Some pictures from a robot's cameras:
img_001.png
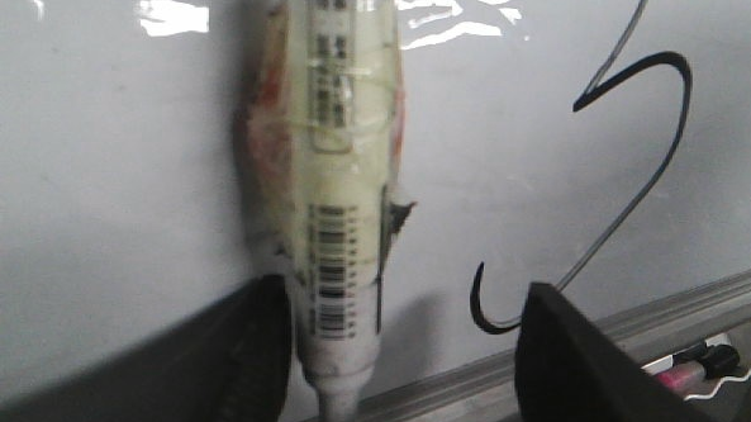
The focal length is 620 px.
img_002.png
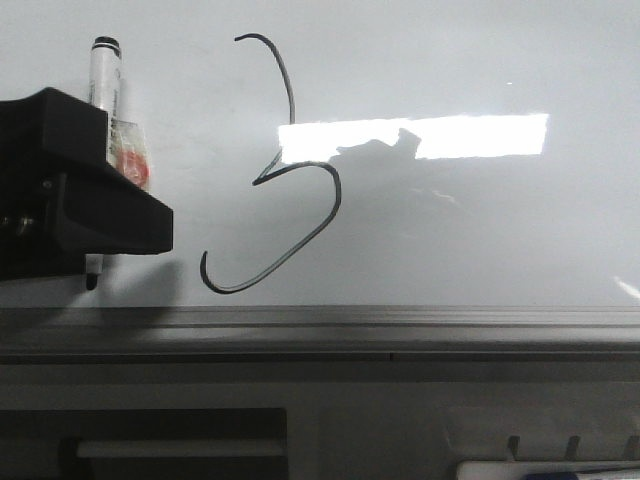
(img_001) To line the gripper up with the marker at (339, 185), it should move 0.4 inches left and 1.3 inches up.
